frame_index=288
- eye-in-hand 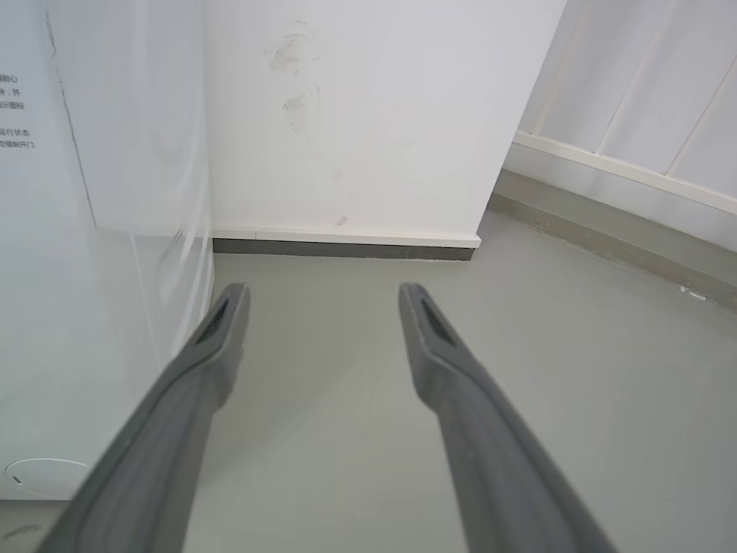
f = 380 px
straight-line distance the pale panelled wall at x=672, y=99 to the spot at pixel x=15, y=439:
1760 millimetres
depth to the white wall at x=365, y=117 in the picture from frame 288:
810 millimetres
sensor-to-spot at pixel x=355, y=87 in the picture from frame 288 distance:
771 millimetres
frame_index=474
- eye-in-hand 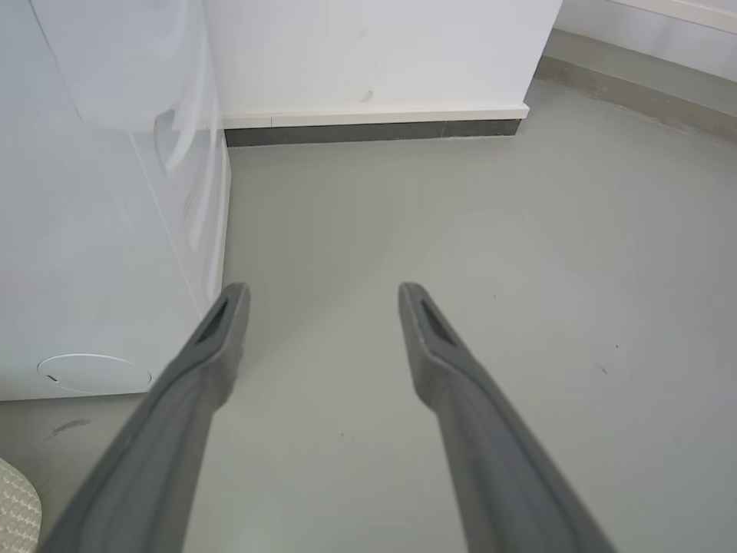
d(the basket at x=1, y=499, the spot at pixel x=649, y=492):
688 millimetres
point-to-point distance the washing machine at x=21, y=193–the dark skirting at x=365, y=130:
765 millimetres
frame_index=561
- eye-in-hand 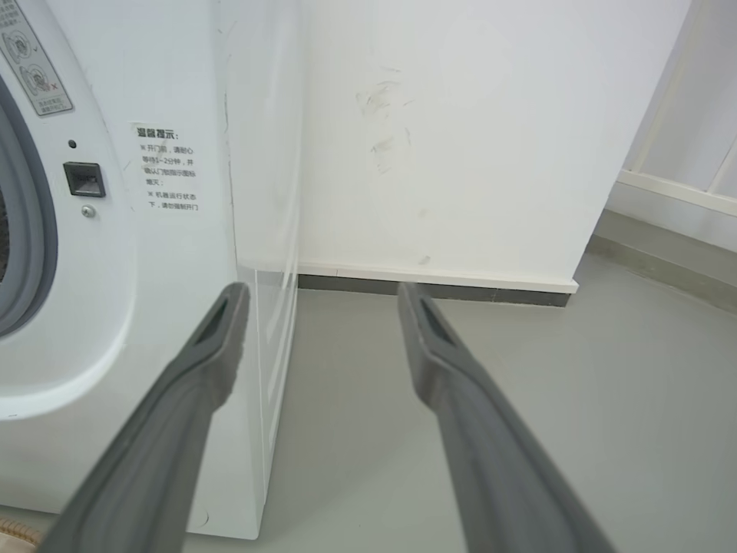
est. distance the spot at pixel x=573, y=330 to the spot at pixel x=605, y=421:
266 millimetres
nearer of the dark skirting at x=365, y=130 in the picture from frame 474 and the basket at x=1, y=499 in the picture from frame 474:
the basket
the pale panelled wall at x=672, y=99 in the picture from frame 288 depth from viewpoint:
1271 millimetres
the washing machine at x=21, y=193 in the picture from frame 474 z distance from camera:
202 millimetres
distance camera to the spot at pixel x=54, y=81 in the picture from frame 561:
191 millimetres
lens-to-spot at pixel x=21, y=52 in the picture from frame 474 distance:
151 millimetres
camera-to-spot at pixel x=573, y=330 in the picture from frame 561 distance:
965 millimetres
